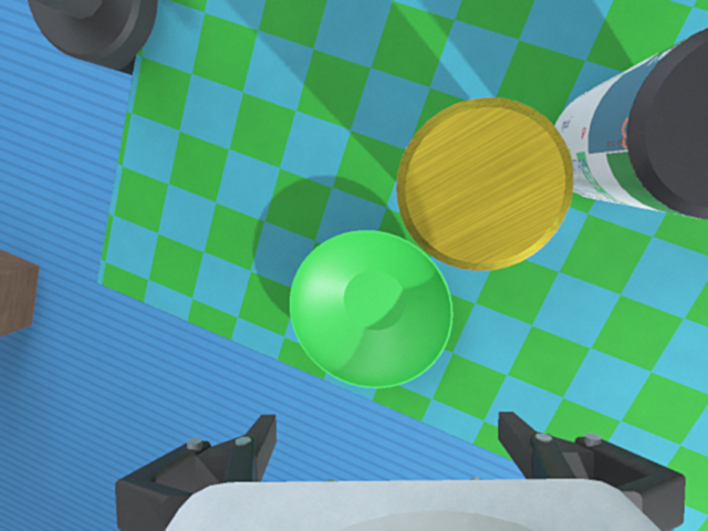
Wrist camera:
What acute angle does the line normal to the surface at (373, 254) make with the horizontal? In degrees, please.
57 degrees

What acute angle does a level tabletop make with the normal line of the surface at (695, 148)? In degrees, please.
90 degrees

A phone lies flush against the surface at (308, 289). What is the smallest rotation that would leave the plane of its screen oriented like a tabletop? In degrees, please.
42 degrees

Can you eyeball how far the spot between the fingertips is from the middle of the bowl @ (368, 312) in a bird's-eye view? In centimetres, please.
3 centimetres

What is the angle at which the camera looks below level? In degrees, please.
73 degrees

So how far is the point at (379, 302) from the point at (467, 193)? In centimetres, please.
15 centimetres

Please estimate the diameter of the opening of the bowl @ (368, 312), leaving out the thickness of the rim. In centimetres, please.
11 centimetres

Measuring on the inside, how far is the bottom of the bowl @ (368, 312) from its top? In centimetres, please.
3 centimetres

